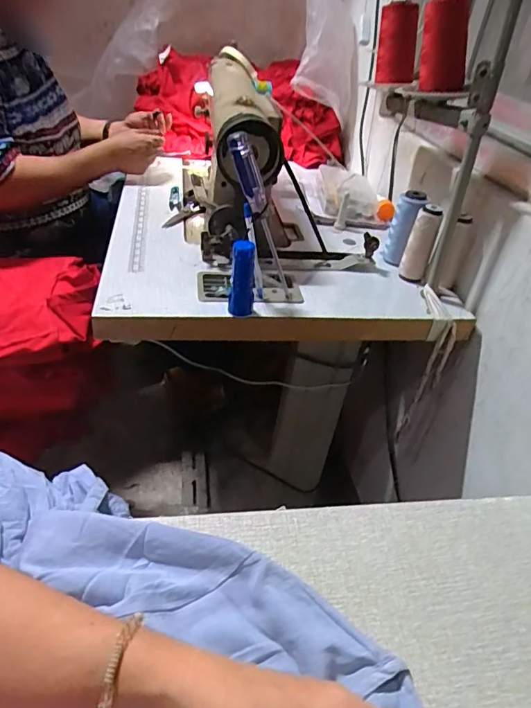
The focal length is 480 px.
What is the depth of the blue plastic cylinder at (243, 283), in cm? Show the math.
Edges: (244, 240), (240, 317)
True size parallel to the image plane ≈ 10.0 cm
Apparent size = √((244 − 240)² + (317 − 240)²) = 77 px
Depth = focal length × true size / apparent size = 480 × 10.0 / 77 = 62.3 cm
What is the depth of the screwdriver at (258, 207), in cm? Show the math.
Edges: (234, 132), (289, 298)
True size parallel to the image plane ≈ 22.3 cm
Apparent size = √((289 − 234)² + (298 − 132)²) = 175 px
Depth = focal length × true size / apparent size = 480 × 22.3 / 175 = 61.2 cm
